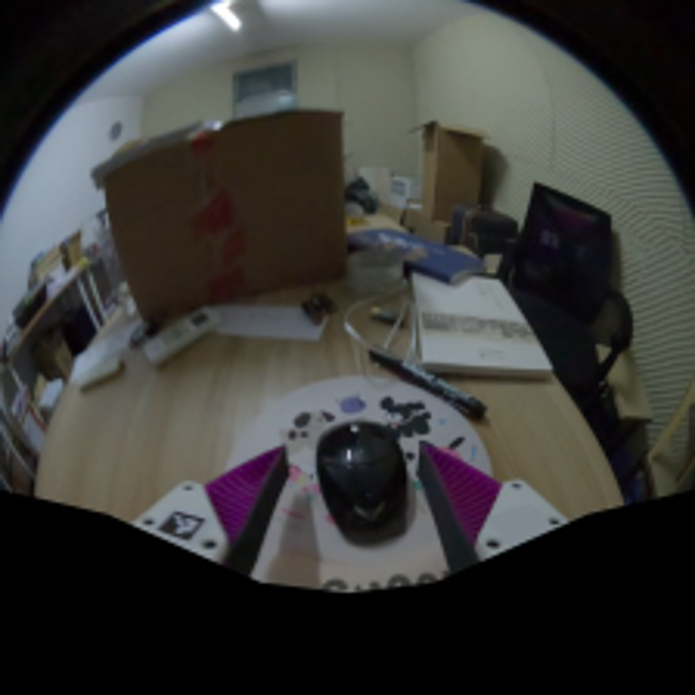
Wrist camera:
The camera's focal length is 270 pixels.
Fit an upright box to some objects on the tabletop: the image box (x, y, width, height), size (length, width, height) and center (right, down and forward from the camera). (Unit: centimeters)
black marker pen: [369, 351, 118, 68]; [13.9, 1.5, 1.6]; [8.3, 3.8, 27.7] cm

